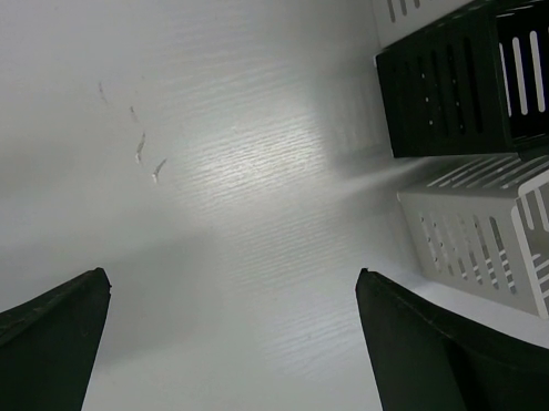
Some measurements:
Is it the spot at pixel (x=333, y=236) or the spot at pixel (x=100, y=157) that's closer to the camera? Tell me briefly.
Looks like the spot at pixel (x=100, y=157).
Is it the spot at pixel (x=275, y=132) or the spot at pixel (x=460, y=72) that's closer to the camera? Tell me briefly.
Looks like the spot at pixel (x=460, y=72).
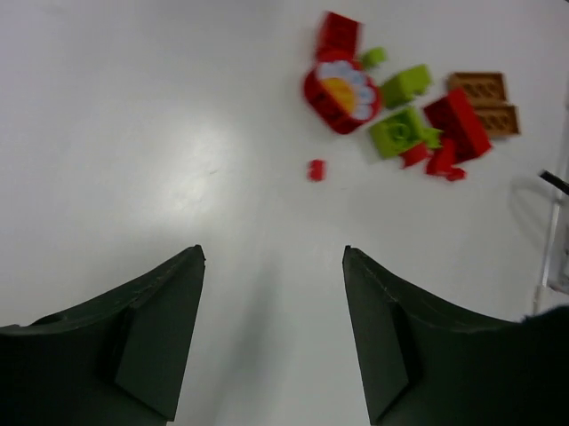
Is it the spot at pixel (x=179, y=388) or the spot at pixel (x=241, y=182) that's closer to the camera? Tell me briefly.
Looks like the spot at pixel (x=179, y=388).
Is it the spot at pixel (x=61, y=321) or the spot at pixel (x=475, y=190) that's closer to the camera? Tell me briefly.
Looks like the spot at pixel (x=61, y=321).
